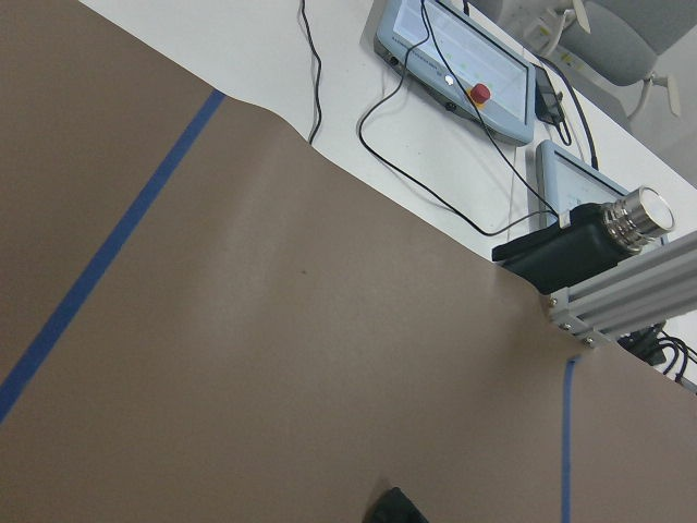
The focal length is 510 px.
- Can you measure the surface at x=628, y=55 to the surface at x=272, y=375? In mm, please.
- I get 2124mm.
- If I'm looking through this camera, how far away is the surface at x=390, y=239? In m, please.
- It's roughly 0.440m from the lens.
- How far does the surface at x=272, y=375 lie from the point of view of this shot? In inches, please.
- Close to 13.0in.
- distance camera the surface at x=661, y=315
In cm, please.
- 44.7cm from the camera.
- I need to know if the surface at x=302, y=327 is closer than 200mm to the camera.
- no
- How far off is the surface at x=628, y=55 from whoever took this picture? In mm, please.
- 1918mm.
